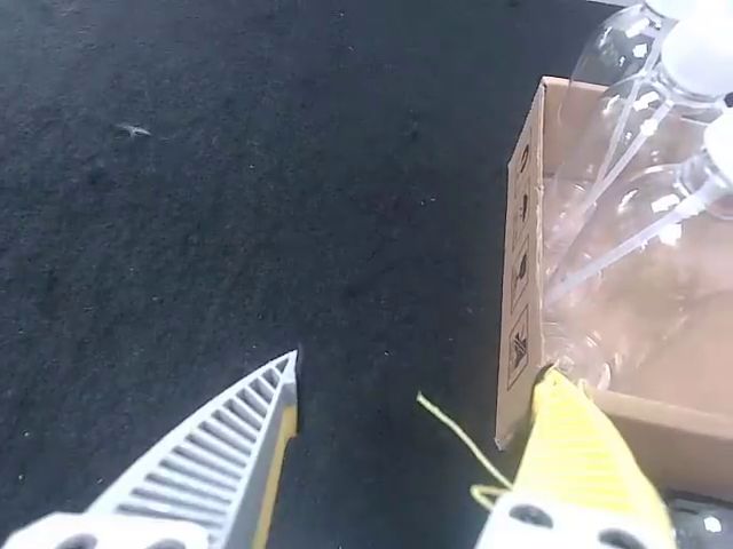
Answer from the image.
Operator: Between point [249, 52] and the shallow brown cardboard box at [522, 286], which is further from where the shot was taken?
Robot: point [249, 52]
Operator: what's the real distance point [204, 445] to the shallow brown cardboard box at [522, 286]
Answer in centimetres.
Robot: 12.0 cm
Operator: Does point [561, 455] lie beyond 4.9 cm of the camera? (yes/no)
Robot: yes
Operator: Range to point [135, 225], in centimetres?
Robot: 23.1 cm
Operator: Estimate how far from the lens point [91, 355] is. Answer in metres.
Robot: 0.196 m
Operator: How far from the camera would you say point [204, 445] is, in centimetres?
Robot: 9.5 cm
